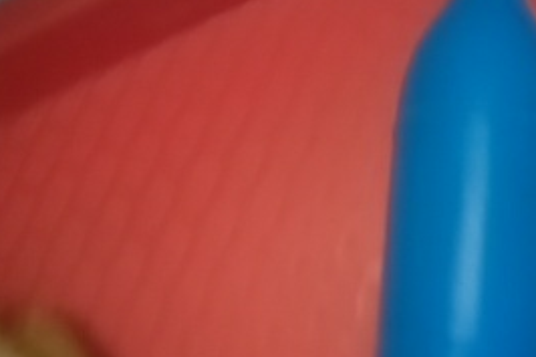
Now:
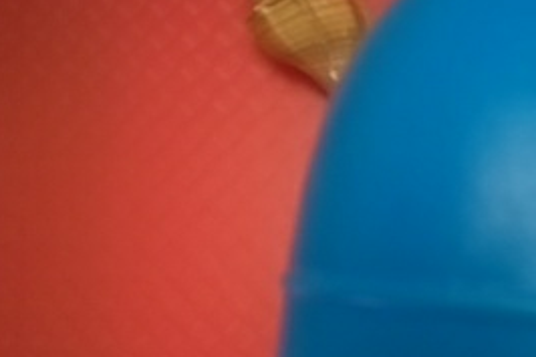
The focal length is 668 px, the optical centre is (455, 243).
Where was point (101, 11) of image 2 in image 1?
out of view
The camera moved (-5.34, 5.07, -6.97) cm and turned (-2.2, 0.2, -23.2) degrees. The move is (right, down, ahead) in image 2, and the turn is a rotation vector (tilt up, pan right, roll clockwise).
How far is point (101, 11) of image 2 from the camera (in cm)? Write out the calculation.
Match in image 1: out of view, so can't triangulate
Estimated depth: about 21.5 cm
